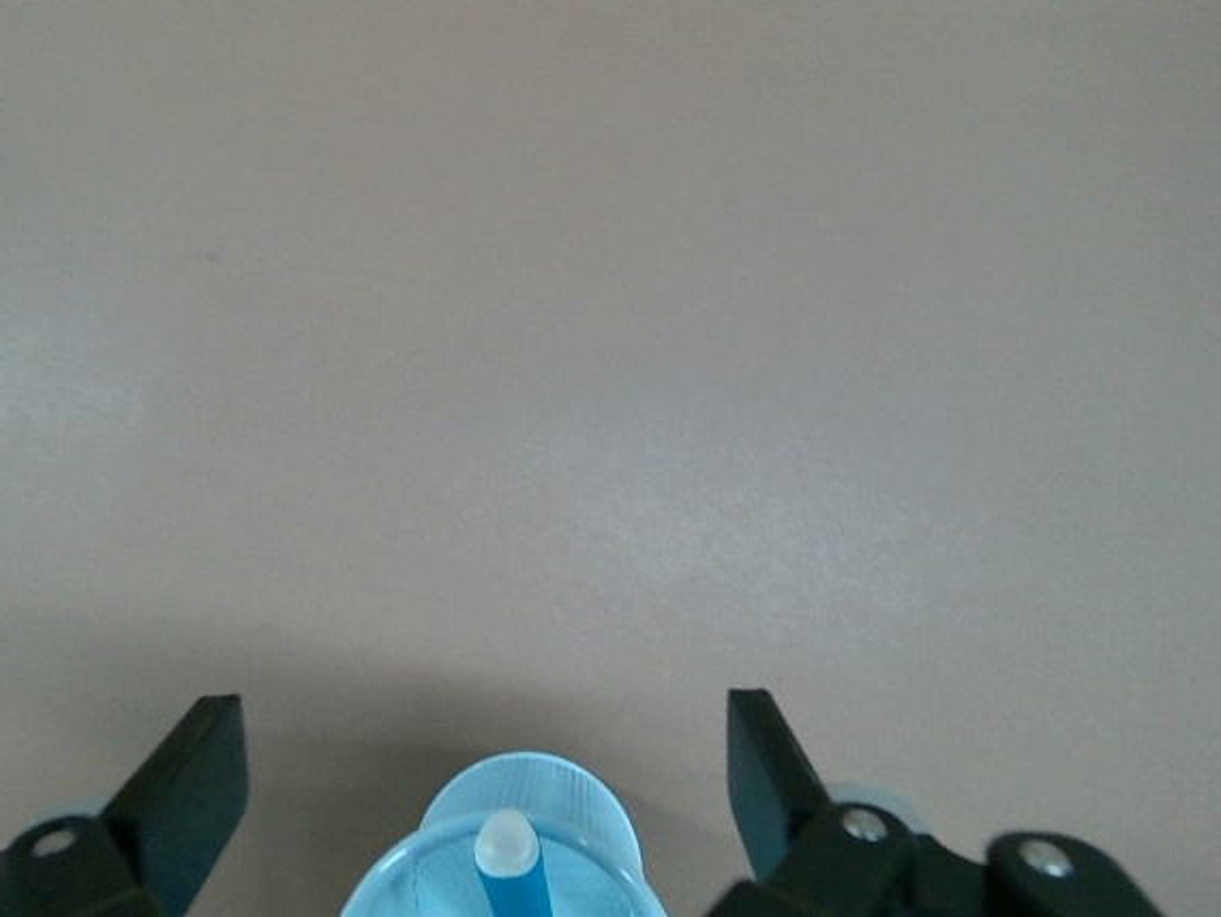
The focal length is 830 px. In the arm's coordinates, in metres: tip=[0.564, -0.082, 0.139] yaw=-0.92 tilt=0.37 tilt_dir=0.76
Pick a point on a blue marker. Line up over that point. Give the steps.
Blue marker: at (508, 862)
Spot straight below the gripper: (525, 667)
Error right in the picture ≈ 0.002 m
Error up in the picture ≈ -0.037 m
Picture right, in the arm's axes = (cos(yaw), sin(yaw)) = (cos(-0.92), sin(-0.92)) = (0.606, -0.796)
Picture up, in the arm's axes = (-sin(yaw), cos(yaw)) = (0.796, 0.606)
Move = error right × picture right + error up × picture up = 0.002 × (0.606, -0.796) + (-0.037) × (0.796, 0.606) = (-0.028, -0.024) m
New position = tip + move = (0.564, -0.082) + (-0.028, -0.024) = (0.536, -0.106) m
Distance to move = √((-0.028)² + (-0.024)²) = 0.037 m
Already lined up (within 0.02 m)? 0.037 ≥ 0.02, so no
